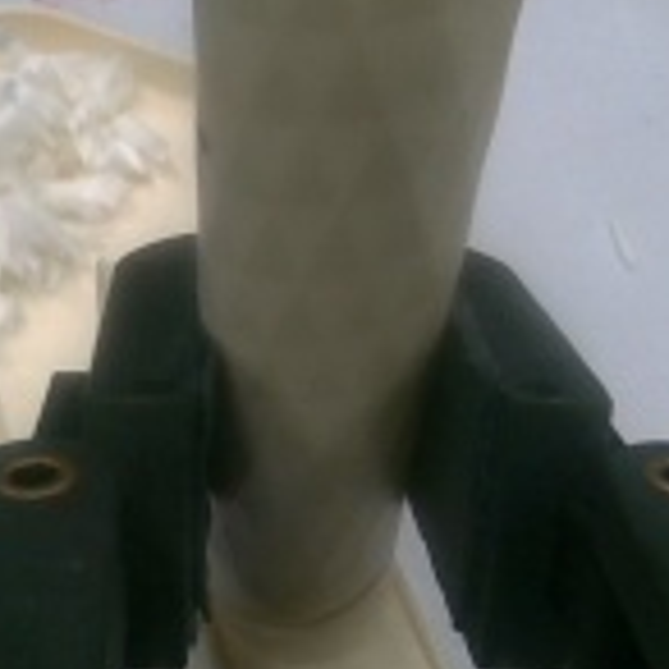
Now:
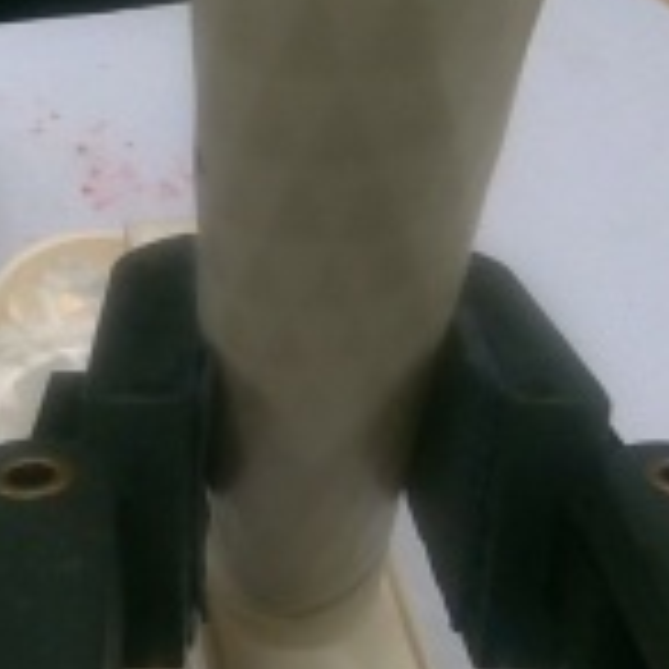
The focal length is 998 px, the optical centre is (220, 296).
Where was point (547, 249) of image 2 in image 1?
hidden
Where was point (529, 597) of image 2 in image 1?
on the gripper
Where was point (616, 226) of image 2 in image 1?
hidden
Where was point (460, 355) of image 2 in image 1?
on the gripper
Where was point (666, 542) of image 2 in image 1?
on the gripper
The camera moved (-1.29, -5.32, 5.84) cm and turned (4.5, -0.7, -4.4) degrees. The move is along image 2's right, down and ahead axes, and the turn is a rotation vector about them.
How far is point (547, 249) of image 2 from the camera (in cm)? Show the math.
Same point in image 1: hidden, so can't triangulate
Depth: about 32.8 cm
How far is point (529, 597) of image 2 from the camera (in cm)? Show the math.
Same point in image 1: it moves with the camera, so can't triangulate
Depth: about 8.2 cm
